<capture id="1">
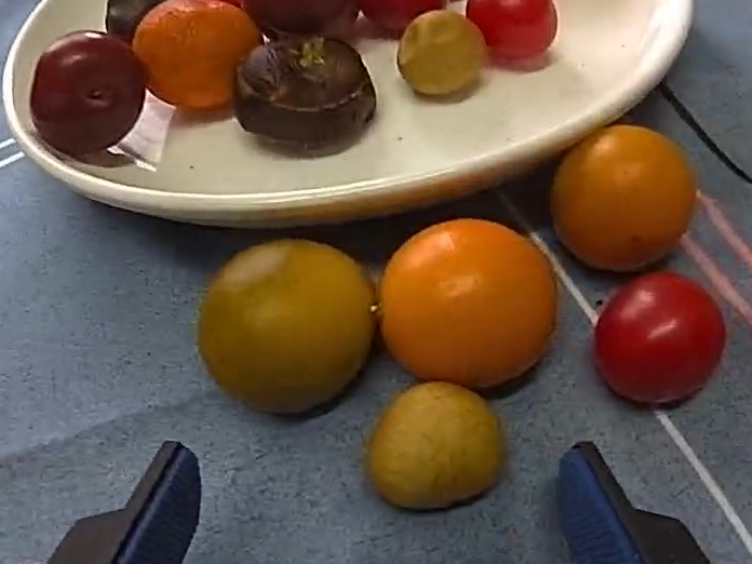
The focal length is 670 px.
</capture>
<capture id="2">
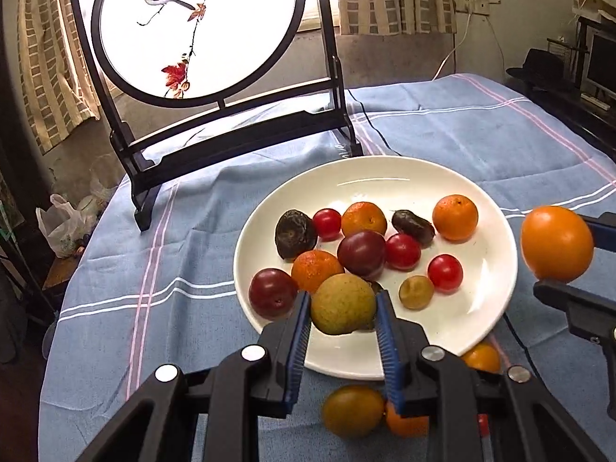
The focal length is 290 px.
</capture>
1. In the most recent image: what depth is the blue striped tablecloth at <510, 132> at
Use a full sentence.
Looking through the camera, the blue striped tablecloth at <510, 132> is about 42.5 centimetres away.
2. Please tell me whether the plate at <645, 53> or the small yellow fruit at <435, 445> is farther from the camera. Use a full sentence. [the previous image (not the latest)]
When the plate at <645, 53> and the small yellow fruit at <435, 445> are compared by camera distance, the farther is the plate.
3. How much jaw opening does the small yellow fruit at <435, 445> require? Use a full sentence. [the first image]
Side to side, the width of the small yellow fruit at <435, 445> is about 2.8 centimetres.
